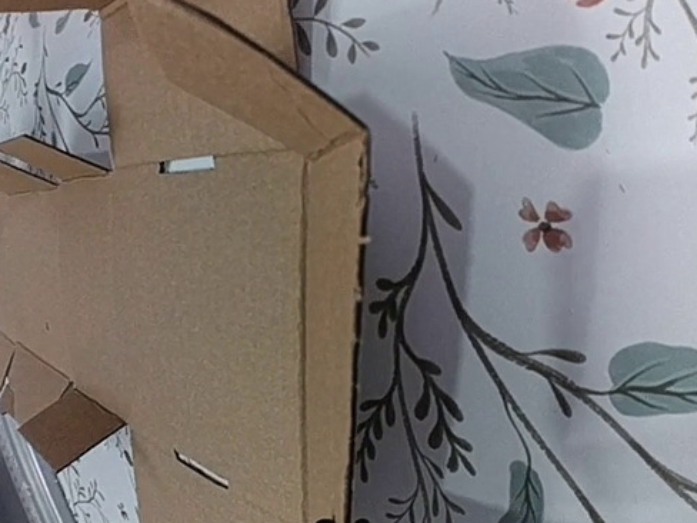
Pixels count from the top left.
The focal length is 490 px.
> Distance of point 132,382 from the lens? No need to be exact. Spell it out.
one hundred seventy-seven millimetres
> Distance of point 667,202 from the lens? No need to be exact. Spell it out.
seventy-three millimetres
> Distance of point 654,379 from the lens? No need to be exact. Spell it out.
seventy-six millimetres
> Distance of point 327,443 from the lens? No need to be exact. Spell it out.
one hundred eighteen millimetres
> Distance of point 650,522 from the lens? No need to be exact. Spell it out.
seventy-five millimetres
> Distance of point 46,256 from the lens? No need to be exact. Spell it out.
two hundred twenty millimetres
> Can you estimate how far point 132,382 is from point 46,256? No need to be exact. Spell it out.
ninety-eight millimetres
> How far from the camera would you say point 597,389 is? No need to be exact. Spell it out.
eighty-two millimetres
